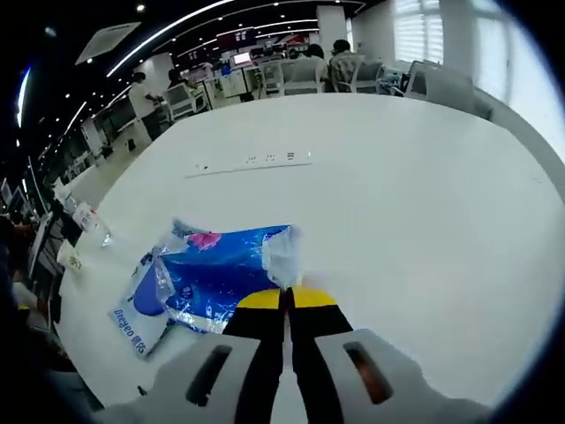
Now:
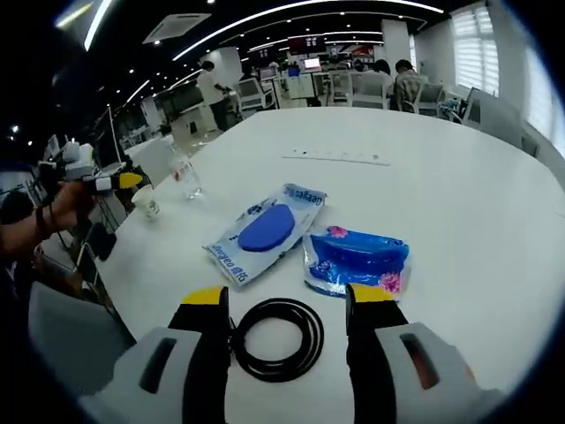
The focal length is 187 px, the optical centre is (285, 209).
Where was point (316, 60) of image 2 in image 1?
[246, 54]
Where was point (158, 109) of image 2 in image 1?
[98, 130]
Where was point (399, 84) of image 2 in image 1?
[333, 66]
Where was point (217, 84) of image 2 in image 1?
[148, 95]
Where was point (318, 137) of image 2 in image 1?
[226, 142]
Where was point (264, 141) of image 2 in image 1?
[171, 159]
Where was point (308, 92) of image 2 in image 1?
[240, 88]
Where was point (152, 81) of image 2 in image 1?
[89, 102]
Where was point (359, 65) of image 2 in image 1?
[294, 54]
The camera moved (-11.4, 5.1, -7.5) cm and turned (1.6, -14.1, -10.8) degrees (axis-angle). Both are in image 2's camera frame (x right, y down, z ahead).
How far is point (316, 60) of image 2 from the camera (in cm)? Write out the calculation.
Same point in image 1: (246, 54)
Lens distortion: too large to triangulate
Estimated depth ≈ 231.0 cm
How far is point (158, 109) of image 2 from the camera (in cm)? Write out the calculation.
Same point in image 1: (98, 130)
Lens distortion: too large to triangulate
Estimated depth ≈ 413.0 cm
